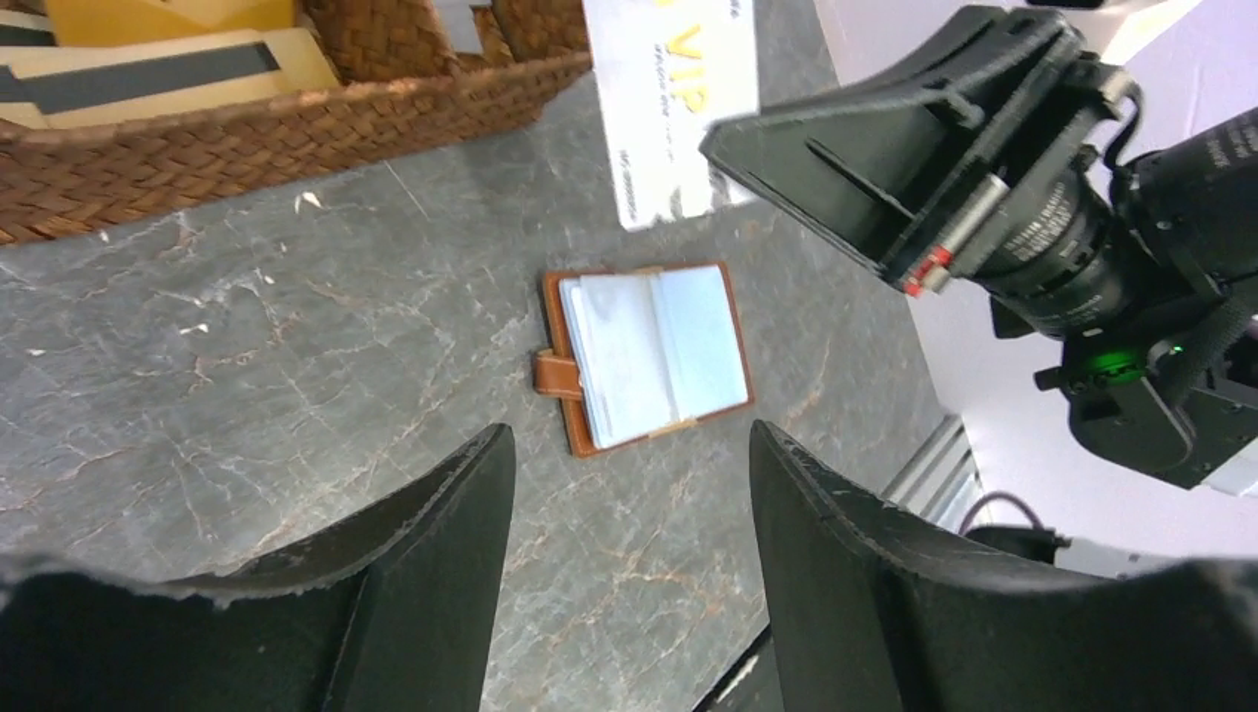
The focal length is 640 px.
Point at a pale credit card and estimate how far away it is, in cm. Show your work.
Pixel: (674, 45)
Endpoints: (602, 115), (759, 105)
Span in the image = sqrt((759 - 602)^2 + (115 - 105)^2) = 157 px
True span: about 5.3 cm
Distance from the camera = focal length * true span / span in the image = 640 * 5.3 / 157 = 21.6 cm
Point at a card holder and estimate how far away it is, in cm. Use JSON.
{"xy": [557, 374], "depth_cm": 33.8}
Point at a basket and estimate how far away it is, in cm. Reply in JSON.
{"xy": [426, 97], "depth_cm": 24.6}
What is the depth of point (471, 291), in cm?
32.5
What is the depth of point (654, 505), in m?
0.386
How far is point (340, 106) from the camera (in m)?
0.223
